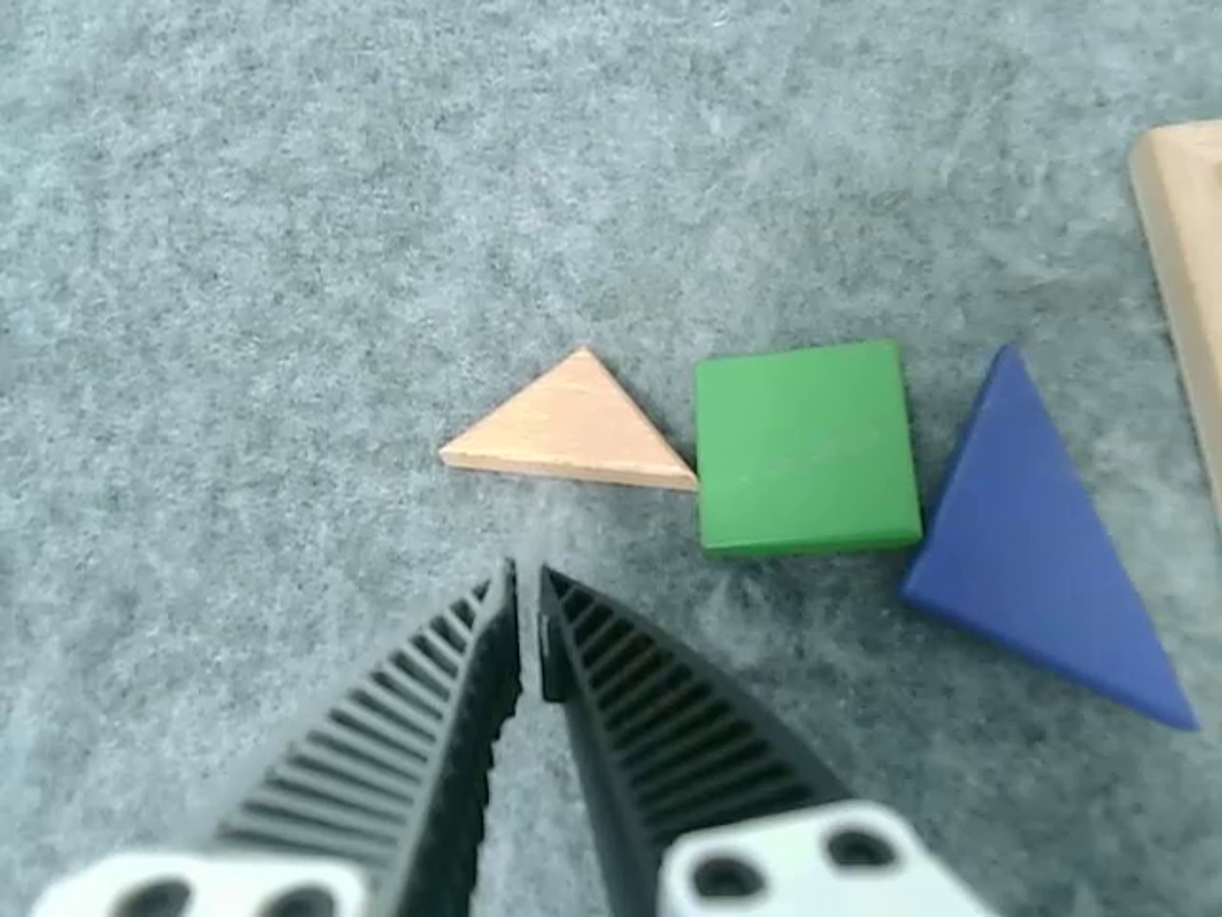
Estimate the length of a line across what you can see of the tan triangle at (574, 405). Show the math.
True span ≈ 2.7 cm
Opposite edges: (567, 478), (581, 349)
Apparent span = sqrt((581 - 567)^2 + (478 - 349)^2) = 130 px
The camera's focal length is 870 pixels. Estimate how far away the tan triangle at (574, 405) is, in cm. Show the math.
Distance from the camera = focal length * true span / apparent span = 870 * 2.7 / 130 = 18.1 cm
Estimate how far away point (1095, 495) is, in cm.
16.2
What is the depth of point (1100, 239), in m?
0.170
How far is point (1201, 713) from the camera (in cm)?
15.5
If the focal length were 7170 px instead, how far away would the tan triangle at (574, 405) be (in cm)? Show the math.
Distance from the camera = focal length * true span / apparent span = 7170 * 2.7 / 130 = 148.9 cm
